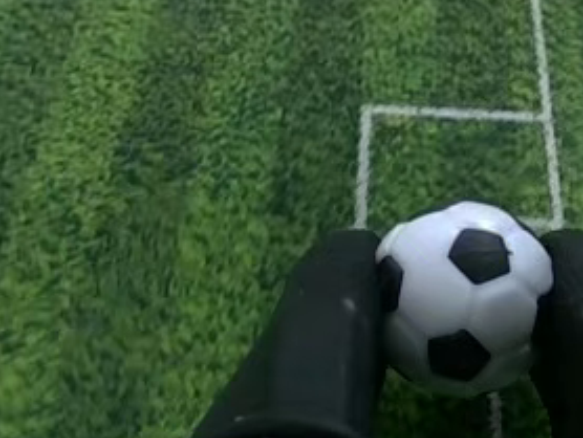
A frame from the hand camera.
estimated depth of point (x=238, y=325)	0.118 meters
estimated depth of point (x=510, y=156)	0.129 meters
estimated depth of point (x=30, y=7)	0.157 meters
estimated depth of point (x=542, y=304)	0.087 meters
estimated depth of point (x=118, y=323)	0.120 meters
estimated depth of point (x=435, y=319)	0.087 meters
